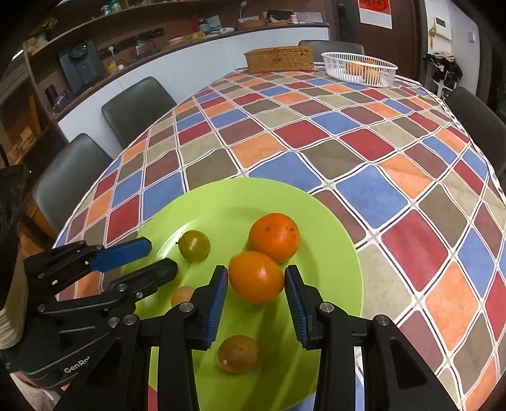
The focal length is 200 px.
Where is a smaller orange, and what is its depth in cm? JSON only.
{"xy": [255, 276], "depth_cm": 10.9}
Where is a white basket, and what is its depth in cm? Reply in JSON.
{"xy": [350, 67], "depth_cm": 39.6}
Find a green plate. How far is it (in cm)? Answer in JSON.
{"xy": [224, 209], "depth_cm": 19.5}
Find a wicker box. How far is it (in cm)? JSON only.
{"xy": [288, 57], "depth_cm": 51.8}
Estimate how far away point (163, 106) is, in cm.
82.6
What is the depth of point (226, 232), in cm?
18.6
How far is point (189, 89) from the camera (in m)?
1.075
